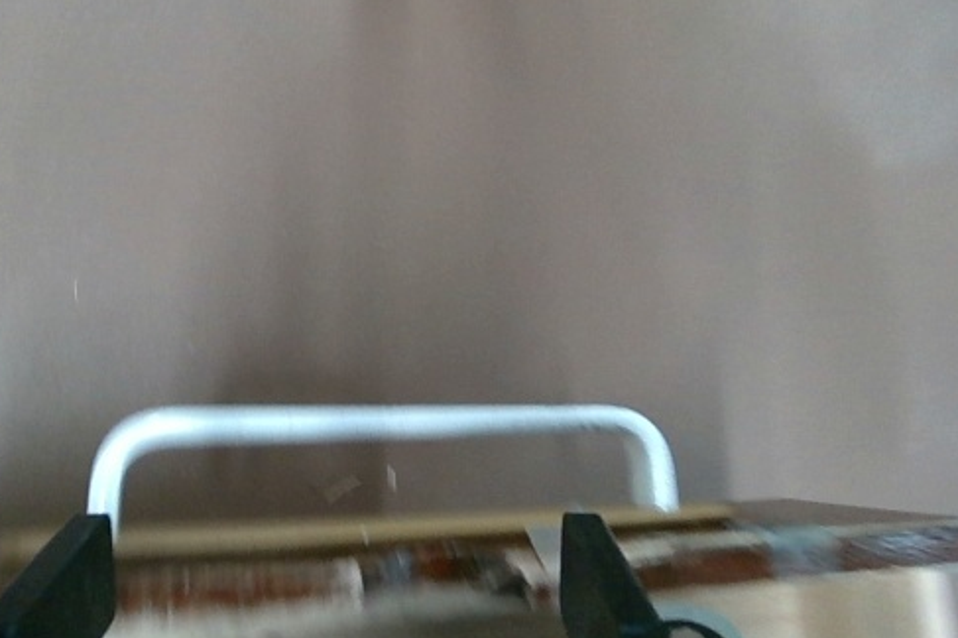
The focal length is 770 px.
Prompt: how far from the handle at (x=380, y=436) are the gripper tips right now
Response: I estimate 20cm.

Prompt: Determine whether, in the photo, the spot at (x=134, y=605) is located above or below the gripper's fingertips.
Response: In the photo, the spot at (x=134, y=605) is below the gripper's fingertips.

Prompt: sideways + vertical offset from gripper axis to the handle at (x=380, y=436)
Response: The gripper should go 1cm to the right and 5cm down.

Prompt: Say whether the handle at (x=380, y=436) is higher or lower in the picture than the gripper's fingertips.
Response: In the picture, the handle at (x=380, y=436) appears higher than the gripper's fingertips.

